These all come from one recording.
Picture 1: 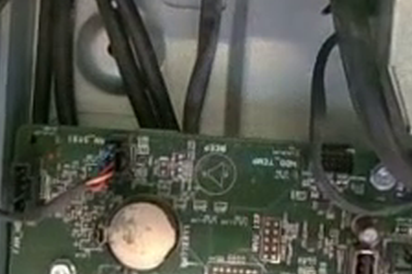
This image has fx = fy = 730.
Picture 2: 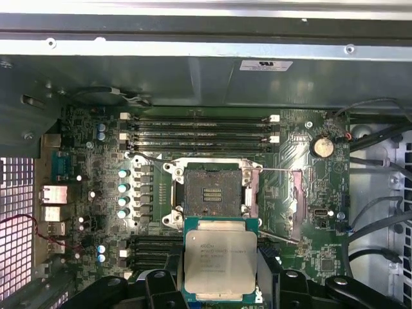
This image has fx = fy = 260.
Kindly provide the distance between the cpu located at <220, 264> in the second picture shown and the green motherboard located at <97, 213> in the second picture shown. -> Around 6.6 inches, point to point.
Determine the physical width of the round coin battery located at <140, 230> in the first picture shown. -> Around 0.8 inches, I'd say.
